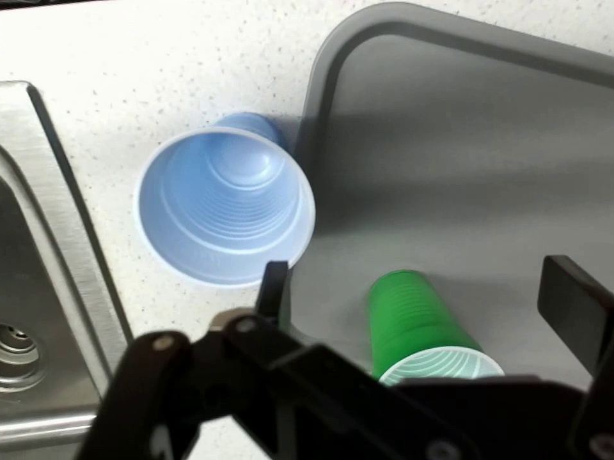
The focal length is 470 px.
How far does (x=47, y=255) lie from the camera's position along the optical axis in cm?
37.9

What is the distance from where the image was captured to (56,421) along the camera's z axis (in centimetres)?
60.0

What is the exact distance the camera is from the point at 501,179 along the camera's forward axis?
1.203 ft

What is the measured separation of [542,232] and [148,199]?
12.50 inches

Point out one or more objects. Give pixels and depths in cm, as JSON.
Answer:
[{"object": "green cup", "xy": [414, 319], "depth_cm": 32.9}, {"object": "gray tray", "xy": [520, 191], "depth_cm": 37.2}]

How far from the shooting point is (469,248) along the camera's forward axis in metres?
0.39

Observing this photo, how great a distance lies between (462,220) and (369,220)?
0.254 ft

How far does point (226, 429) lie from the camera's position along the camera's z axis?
0.48m

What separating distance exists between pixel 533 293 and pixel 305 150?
0.25 m

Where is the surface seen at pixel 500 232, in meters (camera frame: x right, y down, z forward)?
(0.164, 0.002, 0.388)

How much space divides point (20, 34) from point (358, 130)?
0.23 metres

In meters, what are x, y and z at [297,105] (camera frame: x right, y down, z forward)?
(-0.007, -0.090, 0.336)

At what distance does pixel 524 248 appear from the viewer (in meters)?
0.40

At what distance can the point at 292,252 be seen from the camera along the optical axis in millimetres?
261

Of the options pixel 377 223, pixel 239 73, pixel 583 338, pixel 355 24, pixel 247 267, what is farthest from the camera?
pixel 377 223

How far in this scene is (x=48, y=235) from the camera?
0.37 metres

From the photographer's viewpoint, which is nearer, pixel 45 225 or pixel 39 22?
pixel 39 22

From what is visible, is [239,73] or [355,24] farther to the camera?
[239,73]
